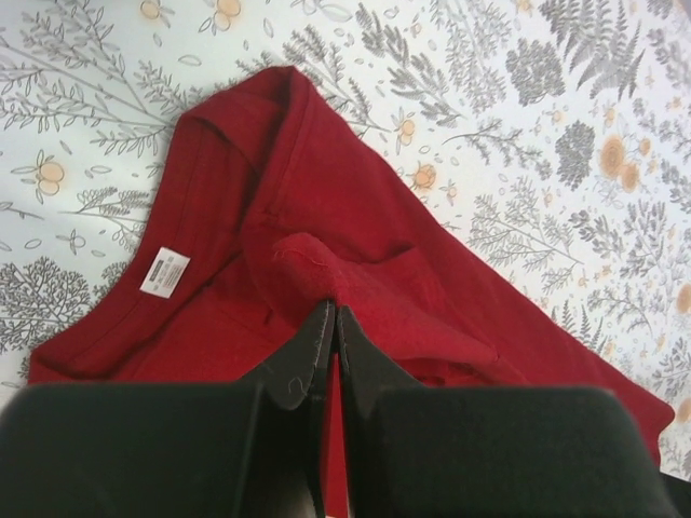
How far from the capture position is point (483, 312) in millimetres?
351

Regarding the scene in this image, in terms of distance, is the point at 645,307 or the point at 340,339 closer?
the point at 340,339

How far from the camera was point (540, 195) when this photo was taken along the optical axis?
1.243 ft

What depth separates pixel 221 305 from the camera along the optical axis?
0.250 m

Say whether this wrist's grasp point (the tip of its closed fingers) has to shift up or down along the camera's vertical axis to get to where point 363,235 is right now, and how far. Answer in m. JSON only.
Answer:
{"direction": "up", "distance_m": 0.036}

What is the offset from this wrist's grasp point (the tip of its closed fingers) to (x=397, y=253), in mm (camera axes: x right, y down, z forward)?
(44, -25, 149)

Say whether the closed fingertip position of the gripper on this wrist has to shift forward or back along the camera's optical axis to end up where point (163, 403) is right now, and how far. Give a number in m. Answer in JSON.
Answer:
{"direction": "back", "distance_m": 0.117}

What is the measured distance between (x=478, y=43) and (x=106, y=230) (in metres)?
0.290

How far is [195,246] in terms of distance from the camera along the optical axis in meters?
0.240

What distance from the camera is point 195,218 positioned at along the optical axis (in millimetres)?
238

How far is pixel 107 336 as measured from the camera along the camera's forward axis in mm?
225

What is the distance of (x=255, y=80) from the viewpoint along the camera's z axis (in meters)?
0.242

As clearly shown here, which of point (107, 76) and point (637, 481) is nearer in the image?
point (637, 481)

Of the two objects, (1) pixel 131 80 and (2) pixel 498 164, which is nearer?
(1) pixel 131 80

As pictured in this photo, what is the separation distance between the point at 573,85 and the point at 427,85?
6.59 inches

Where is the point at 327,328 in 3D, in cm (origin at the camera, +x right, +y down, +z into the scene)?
(-0.3, 1.8, 11.6)

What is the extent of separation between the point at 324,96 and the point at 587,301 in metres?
0.353

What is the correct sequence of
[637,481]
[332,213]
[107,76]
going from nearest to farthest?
1. [637,481]
2. [107,76]
3. [332,213]

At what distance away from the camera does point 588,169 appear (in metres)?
0.405

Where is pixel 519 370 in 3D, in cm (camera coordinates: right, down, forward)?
(16.5, 9.7, 38.0)

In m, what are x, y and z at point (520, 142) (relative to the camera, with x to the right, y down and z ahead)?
(0.156, -0.101, 0.356)

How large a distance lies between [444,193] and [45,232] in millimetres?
260

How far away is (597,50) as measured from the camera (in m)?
0.382

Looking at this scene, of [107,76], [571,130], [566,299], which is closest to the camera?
[107,76]

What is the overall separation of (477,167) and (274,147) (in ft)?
0.586

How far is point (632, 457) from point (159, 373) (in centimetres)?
24.8

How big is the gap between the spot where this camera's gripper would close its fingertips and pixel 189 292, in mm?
126
